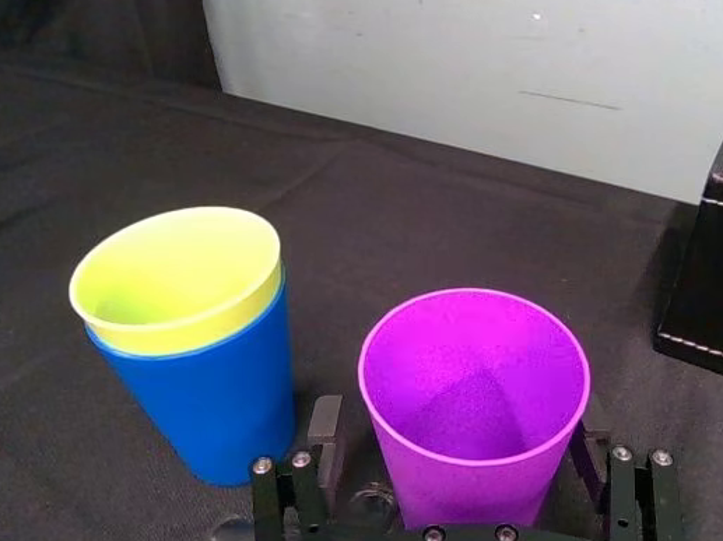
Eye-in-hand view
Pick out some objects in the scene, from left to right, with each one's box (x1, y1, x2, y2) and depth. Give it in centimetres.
1. yellow plastic cup: [69, 207, 282, 356], 20.5 cm
2. blue plastic cup: [87, 277, 295, 486], 17.6 cm

